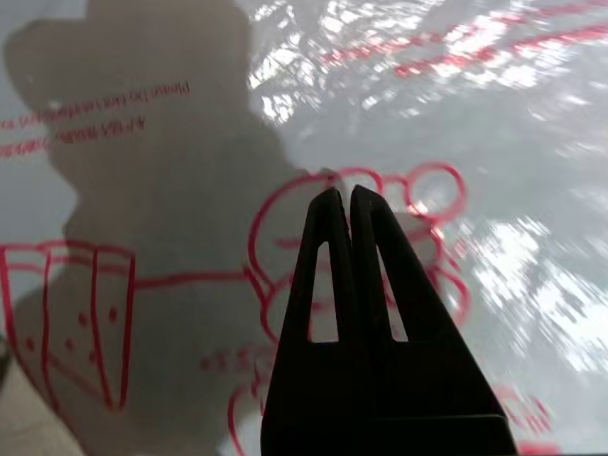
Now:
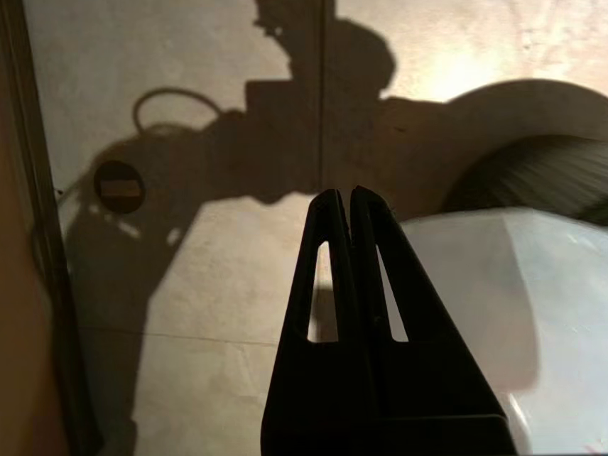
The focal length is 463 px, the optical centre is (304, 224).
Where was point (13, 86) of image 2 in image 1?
out of view
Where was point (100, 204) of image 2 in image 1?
out of view
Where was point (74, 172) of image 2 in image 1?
out of view
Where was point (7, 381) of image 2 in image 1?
out of view
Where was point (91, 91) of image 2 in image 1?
out of view
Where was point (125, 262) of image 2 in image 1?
out of view
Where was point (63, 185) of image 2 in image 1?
out of view
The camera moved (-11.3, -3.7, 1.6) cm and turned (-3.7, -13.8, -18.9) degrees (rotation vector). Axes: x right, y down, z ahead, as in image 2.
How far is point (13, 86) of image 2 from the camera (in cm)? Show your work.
Same point in image 1: out of view, so can't triangulate
Estimated depth ≈ 46.3 cm
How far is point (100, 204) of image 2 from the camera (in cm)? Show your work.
Same point in image 1: out of view, so can't triangulate
Estimated depth ≈ 52.0 cm
